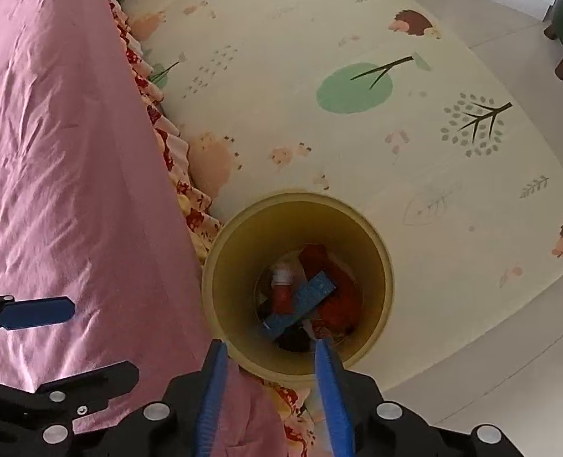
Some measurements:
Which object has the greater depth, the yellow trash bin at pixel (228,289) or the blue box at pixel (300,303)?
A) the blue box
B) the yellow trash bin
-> A) the blue box
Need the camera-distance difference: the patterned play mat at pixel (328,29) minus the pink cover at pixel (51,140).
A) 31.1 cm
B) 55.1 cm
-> B) 55.1 cm
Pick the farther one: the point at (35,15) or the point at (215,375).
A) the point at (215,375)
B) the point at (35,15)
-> B) the point at (35,15)
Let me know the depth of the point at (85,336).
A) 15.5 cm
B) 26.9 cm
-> B) 26.9 cm
